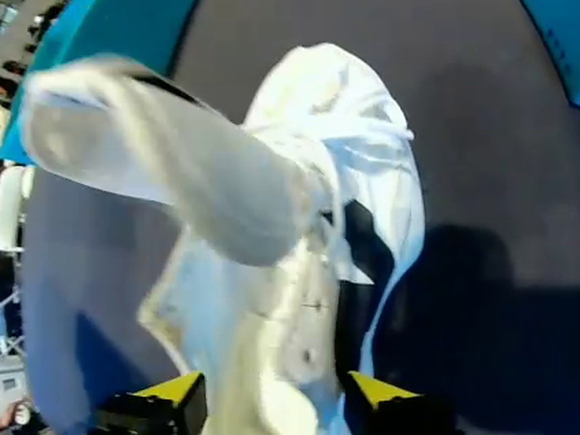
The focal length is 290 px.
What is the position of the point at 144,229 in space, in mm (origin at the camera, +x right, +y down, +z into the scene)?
(-152, 8, 276)

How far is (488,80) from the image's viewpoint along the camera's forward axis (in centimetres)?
16.4

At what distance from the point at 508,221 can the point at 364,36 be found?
184 mm

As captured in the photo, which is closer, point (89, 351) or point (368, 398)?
point (368, 398)

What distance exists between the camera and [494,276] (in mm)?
145

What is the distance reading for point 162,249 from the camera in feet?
0.850

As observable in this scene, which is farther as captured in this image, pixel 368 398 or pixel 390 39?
pixel 390 39

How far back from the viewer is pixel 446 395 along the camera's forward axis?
0.141 metres

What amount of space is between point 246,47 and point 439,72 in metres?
0.186

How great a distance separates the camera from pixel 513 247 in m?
0.143

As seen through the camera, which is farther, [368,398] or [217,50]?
[217,50]

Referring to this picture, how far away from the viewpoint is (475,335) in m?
0.143

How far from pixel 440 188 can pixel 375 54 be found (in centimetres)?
12.3

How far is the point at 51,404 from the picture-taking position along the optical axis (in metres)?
0.384

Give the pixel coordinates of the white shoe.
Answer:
(299, 317)

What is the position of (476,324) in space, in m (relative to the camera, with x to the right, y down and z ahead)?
(0.118, 0.061, 0.144)

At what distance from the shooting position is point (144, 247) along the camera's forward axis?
0.272m

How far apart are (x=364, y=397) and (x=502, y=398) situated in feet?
0.447
